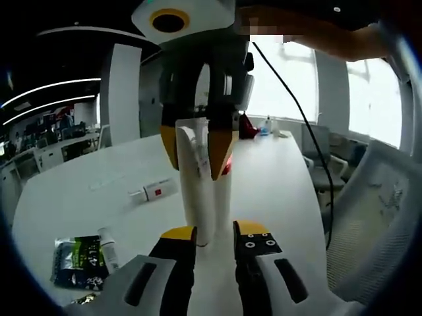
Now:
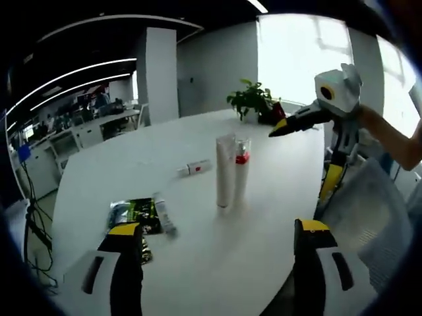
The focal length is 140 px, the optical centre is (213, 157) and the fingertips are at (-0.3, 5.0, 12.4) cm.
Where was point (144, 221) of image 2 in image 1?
[93, 270]
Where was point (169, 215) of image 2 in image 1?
[121, 262]
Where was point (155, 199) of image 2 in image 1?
[102, 237]
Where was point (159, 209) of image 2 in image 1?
[107, 253]
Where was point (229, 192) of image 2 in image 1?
[207, 223]
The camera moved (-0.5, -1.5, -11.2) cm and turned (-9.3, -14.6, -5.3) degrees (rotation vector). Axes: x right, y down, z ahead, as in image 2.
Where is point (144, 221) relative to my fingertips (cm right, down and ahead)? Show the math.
Match in image 1: (93, 270)
Lens distortion: too large to triangulate
Depth ≈ 27.4 cm
Right of the camera ≈ -16.1 cm
Down from the camera ≈ 14.9 cm
From the fingertips = (right, down, depth) − fingertips = (-16.1, 14.9, 27.4) − (-0.3, 5.0, 12.4) = (-15.8, 9.9, 15.0) cm
Is that point where the fingertips would close? no
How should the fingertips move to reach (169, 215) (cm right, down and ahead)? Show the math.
Match in image 1: (121, 262)
Lens distortion: too large to triangulate
Depth ≈ 30.0 cm
Right of the camera ≈ -10.4 cm
Down from the camera ≈ 13.6 cm
From the fingertips = (right, down, depth) − fingertips = (-10.4, 13.6, 30.0) − (-0.3, 5.0, 12.4) = (-10.1, 8.6, 17.6) cm
Is that point where the fingertips would close? no
